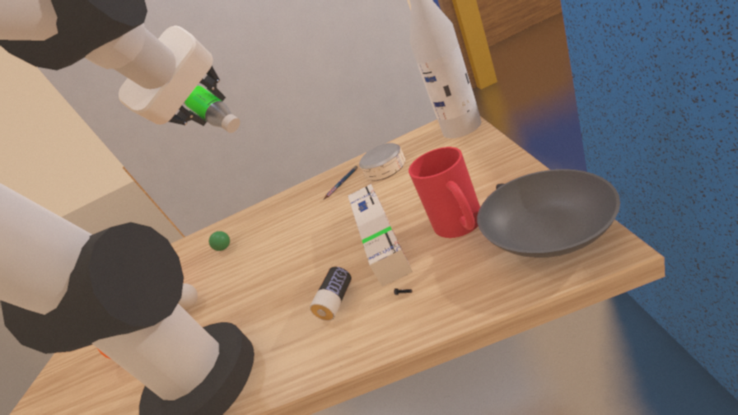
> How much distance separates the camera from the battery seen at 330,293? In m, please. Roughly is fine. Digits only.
0.46
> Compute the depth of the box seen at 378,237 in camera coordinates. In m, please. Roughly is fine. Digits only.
0.49
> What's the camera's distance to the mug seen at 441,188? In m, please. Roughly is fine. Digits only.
0.45
